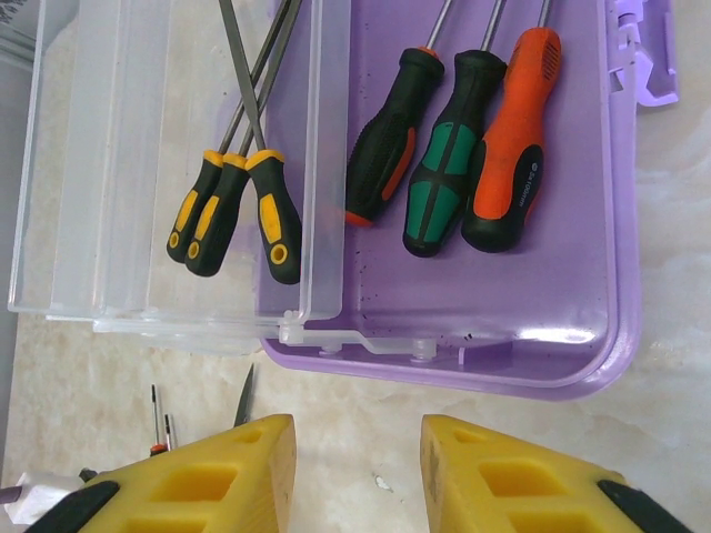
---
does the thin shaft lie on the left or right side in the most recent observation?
Left
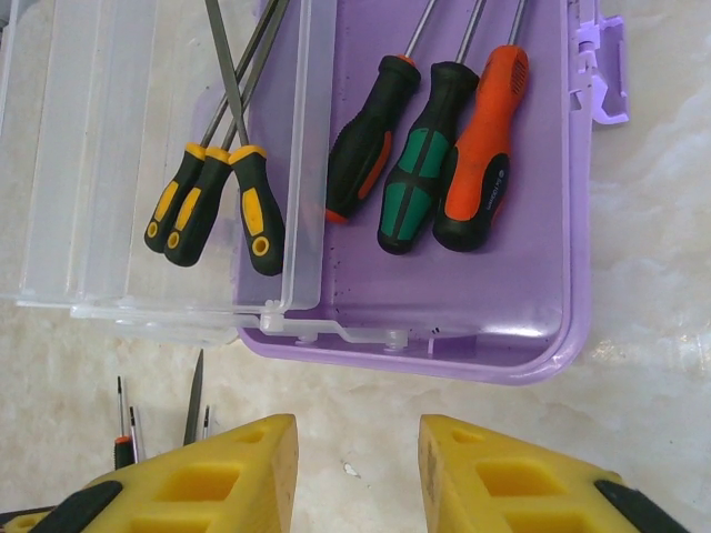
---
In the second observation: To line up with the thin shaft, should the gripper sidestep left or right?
Right
